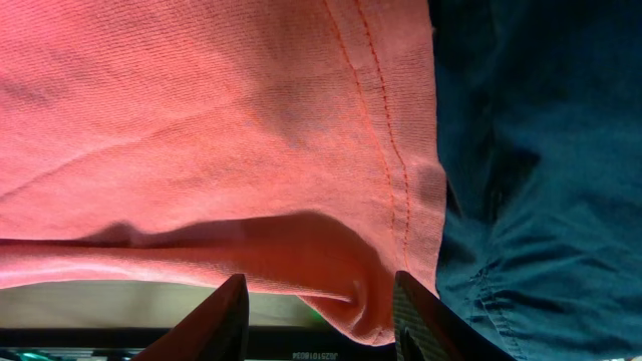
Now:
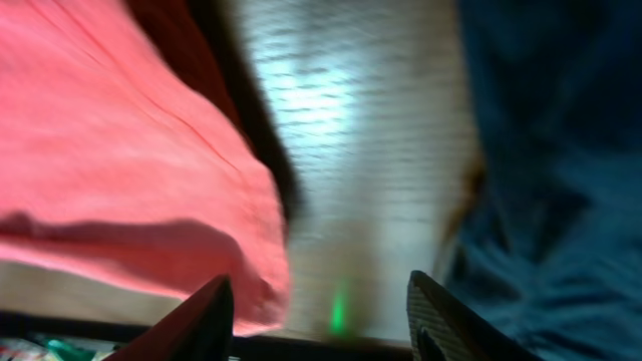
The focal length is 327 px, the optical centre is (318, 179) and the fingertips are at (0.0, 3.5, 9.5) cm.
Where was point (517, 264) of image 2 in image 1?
[469, 226]
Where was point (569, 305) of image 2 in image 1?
[525, 264]
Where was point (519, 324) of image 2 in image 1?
[480, 286]
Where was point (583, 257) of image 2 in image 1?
[535, 214]
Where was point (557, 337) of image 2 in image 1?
[518, 296]
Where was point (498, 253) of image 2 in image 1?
[452, 219]
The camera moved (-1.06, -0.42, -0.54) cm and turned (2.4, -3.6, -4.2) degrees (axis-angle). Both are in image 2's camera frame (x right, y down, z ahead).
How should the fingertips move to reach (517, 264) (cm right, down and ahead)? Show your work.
Match in image 1: (469, 226)
Lens distortion: small
Without the rotation = (469, 226) rotated by (-2.4, 3.6, 4.2) degrees = (491, 254)
Shift in x = 491 - 517 = -26 px
Pixels from centre = 491 - 318 = 173 px
Depth = (focal length * move right - pixels from centre * move ahead) / shift = (327 * (-1.06) - 173 * (-0.54)) / (-26) = (-346.62 - (-93.42)) / (-26) = -253.2 / (-26) = 9.7 cm
Right of the camera = (x - centre x) * depth / focal length = (517 - 318) * 9.7 / 327 = 5.9 cm
Down from the camera = (y - centre y) * depth / focal length = (264 - 179) * 9.7 / 327 = 2.5 cm
From the fingertips = (right, down, depth) - fingertips = (5.9, 2.5, 9.7) - (0.0, 3.5, 9.5) = (5.9, -1.0, 0.2) cm
Between the fingers? no
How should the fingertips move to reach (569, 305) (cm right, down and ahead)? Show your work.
Match in image 1: (525, 264)
Lens distortion: small
Without the rotation = (525, 264) rotated by (-2.4, 3.6, 4.2) degrees = (550, 299)
Shift in x = 550 - 569 = -19 px
Pixels from centre = 550 - 318 = 232 px
Depth = (focal length * move right - pixels from centre * move ahead) / shift = (327 * (-1.06) - 232 * (-0.54)) / (-19) = (-346.62 - (-125.28)) / (-19) = -221.34 / (-19) = 11.6 cm
Right of the camera = (x - centre x) * depth / focal length = (569 - 318) * 11.6 / 327 = 8.9 cm
Down from the camera = (y - centre y) * depth / focal length = (305 - 179) * 11.6 / 327 = 4.5 cm
From the fingertips = (right, down, depth) - fingertips = (8.9, 4.5, 11.6) - (0.0, 3.5, 9.5) = (8.9, 1.0, 2.1) cm
Between the fingers? no
